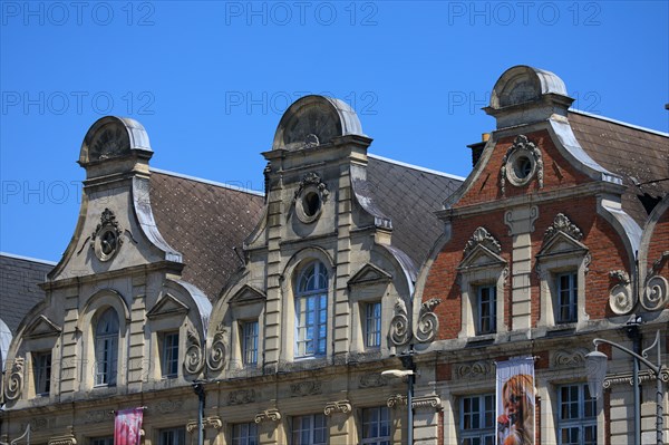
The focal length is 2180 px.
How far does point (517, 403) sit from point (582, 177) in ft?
19.8

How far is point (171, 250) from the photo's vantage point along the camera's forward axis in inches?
2616

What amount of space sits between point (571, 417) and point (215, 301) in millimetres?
13362

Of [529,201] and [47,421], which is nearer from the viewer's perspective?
[529,201]

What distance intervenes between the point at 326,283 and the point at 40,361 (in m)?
12.2

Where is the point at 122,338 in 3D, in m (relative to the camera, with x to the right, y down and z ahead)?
(-6.50, 3.55, 66.81)

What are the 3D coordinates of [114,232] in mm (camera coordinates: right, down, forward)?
(-6844, 312, 67875)

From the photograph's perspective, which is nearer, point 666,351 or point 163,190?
point 666,351

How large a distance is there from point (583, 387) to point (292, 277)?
35.5 ft

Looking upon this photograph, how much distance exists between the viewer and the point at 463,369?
2283 inches

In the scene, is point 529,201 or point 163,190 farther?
point 163,190

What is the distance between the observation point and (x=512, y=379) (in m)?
56.5

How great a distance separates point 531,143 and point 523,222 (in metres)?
2.11

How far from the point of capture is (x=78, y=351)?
68062 millimetres

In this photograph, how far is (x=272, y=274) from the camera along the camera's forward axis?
2490 inches

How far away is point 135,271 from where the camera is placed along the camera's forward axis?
6681 cm

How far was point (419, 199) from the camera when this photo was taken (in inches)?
2581

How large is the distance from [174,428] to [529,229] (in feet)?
46.7

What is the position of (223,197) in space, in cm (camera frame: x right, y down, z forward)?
(-365, -81, 7194)

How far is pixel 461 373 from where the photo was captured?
58.1 metres

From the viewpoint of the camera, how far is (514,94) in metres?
58.4
